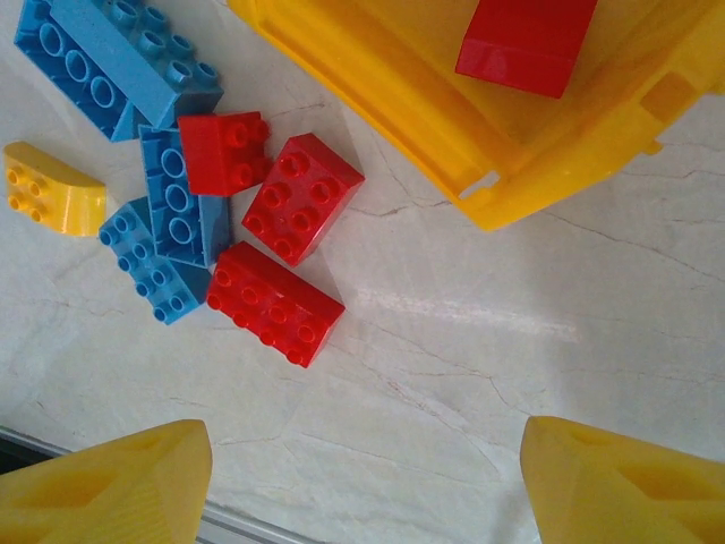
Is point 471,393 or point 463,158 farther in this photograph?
point 471,393

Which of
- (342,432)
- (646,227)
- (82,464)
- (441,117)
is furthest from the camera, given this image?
(342,432)

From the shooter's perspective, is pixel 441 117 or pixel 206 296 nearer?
pixel 441 117

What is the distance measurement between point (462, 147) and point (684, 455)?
3.63 inches

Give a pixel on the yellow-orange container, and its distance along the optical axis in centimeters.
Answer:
(397,102), 13.4 centimeters

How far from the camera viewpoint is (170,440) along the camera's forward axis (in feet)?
0.259

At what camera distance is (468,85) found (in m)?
0.156

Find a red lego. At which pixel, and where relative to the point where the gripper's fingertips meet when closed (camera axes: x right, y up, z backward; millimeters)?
(527, 39), offset (47, 102, -33)

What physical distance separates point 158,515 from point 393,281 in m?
0.148

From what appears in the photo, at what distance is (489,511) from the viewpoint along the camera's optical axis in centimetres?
23.8

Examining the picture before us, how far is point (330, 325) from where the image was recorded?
20.7 centimetres

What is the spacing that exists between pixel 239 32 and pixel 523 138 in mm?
125

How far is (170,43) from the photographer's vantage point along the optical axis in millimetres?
186

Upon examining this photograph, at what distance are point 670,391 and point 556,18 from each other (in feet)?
0.491

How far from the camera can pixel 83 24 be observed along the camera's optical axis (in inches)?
6.94

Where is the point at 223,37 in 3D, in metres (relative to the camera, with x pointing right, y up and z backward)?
(-0.057, 0.101, -0.190)

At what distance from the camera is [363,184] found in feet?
0.634

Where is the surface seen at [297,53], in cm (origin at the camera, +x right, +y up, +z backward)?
(-2.0, 7.3, -14.6)

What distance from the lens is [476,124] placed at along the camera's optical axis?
142 millimetres
